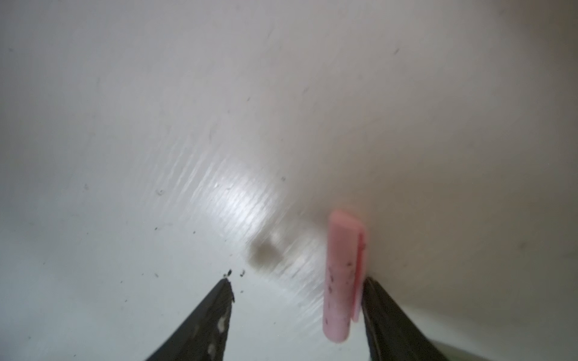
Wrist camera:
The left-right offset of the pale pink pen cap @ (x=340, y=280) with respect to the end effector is 21 millimetres to the right.
